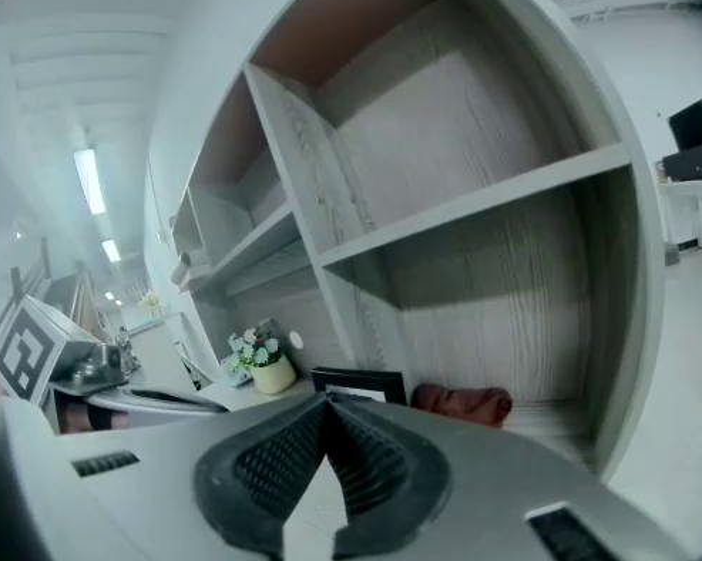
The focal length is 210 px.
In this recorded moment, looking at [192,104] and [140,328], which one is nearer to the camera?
[192,104]

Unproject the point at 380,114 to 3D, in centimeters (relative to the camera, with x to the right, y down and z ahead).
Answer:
(4.6, -22.7, 25.4)

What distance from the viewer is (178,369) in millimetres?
1273

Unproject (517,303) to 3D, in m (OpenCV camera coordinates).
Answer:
(0.205, 0.028, 0.232)

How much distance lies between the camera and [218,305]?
66.9 centimetres

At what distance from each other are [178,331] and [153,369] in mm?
1088

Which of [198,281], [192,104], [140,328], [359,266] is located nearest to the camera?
[359,266]

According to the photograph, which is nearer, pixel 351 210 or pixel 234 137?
pixel 351 210

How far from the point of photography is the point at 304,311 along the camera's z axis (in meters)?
0.475

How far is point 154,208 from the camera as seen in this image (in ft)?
4.505

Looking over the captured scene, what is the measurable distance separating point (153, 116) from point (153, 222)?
40.72 inches

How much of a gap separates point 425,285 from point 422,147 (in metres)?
0.182

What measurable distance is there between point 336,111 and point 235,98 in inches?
6.14

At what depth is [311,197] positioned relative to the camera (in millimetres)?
224

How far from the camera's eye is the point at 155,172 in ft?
3.709

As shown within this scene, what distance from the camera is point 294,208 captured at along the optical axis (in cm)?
21.1

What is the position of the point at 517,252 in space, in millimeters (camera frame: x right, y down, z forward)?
(194, -32, 220)

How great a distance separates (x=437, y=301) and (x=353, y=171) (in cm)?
22.2

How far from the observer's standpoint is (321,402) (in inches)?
3.84

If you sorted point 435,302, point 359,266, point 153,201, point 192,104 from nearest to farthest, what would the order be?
point 359,266 < point 435,302 < point 192,104 < point 153,201

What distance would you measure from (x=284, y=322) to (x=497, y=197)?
525 millimetres

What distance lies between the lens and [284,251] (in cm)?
42.7

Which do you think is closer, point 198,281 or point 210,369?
point 198,281
